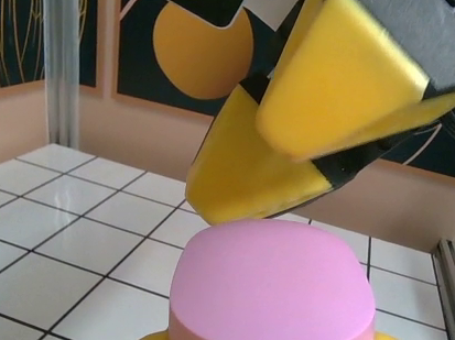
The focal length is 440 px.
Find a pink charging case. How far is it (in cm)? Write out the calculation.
Location: (272, 314)
Endpoints: (170, 338), (372, 338)
Size in the image = 372 - 170 = 202 px
True size ≈ 3.5 cm
Distance = focal length · true size / size in the image = 440 · 3.5 / 202 = 7.6 cm
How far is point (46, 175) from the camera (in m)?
0.692
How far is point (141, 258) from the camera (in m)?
0.545
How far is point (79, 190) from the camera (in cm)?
66.4
